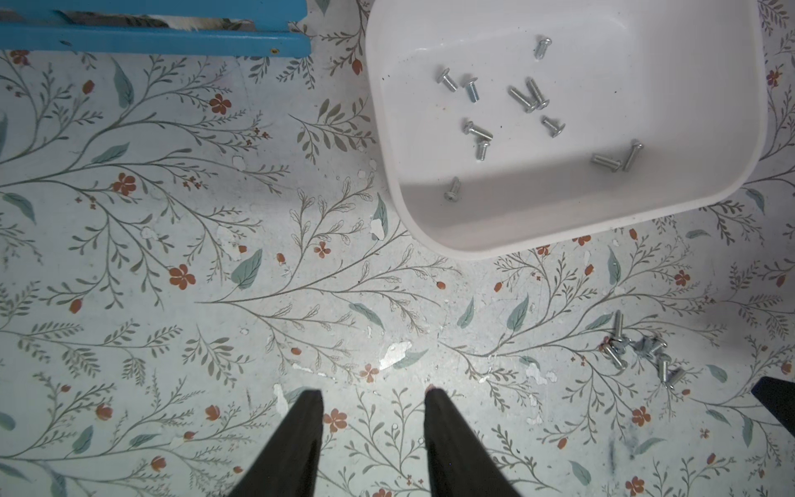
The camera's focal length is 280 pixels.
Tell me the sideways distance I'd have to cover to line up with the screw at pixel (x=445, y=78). Right: 2.0 in.
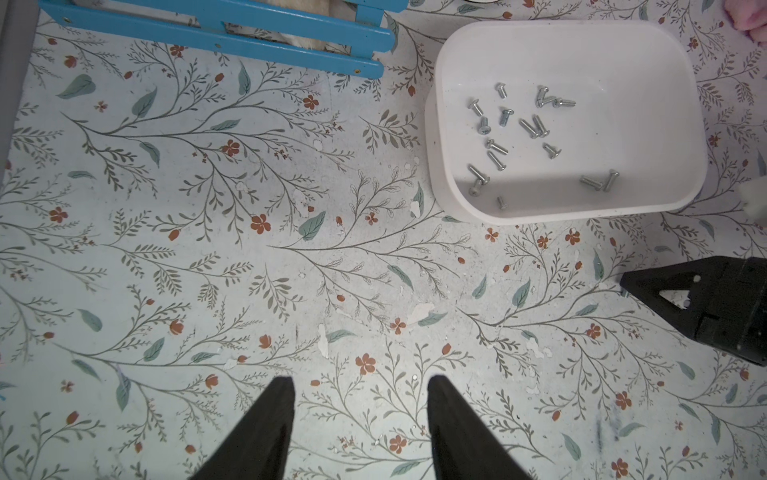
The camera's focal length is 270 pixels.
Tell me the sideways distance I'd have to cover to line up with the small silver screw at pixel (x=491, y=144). Right: 5.2 in.
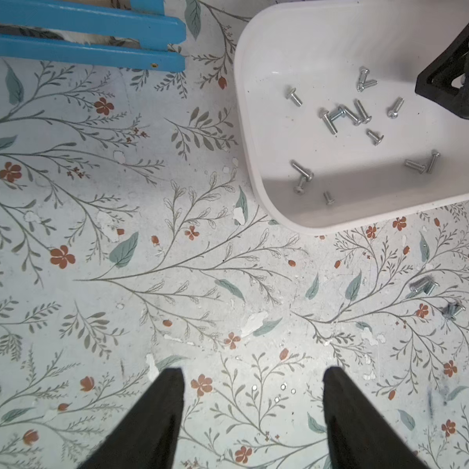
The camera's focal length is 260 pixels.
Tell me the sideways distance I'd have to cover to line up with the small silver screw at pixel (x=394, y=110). Right: 5.7 in.
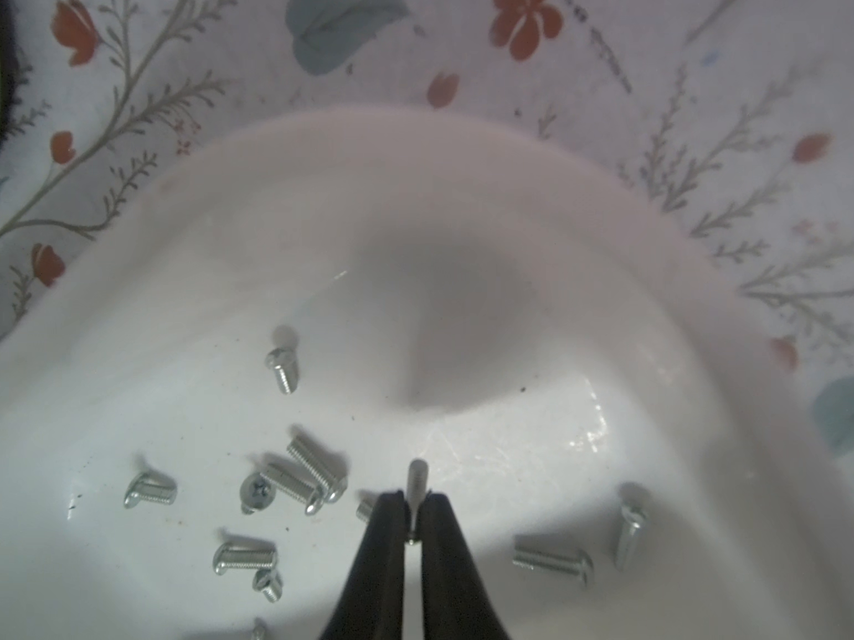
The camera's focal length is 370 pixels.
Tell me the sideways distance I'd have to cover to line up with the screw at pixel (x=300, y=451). Left: 1.5 in.
